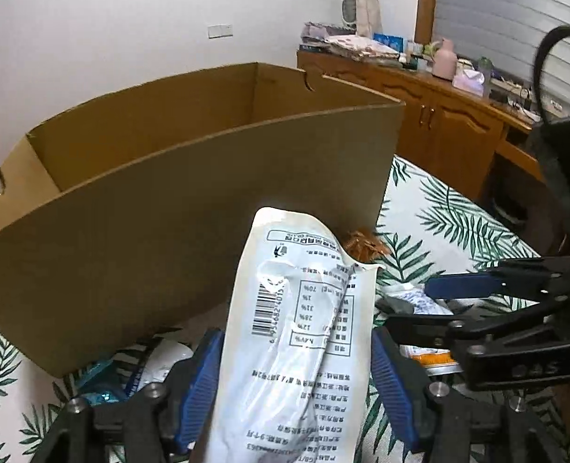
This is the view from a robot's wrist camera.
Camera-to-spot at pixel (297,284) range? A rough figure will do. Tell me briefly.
5 in from the camera.
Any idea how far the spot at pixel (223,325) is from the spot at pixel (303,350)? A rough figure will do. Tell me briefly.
Approximately 4 in.
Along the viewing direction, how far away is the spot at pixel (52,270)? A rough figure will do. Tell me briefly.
Somewhere near 4 in.
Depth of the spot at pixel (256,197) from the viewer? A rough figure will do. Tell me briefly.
Approximately 6 in.
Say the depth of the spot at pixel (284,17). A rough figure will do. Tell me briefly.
Looks like 65 in.
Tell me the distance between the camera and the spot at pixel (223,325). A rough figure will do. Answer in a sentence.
I'd say 7 in.
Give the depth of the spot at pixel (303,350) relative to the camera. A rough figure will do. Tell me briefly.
Maybe 4 in.
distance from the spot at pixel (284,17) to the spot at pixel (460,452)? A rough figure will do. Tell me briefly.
Best guess: 90 in.
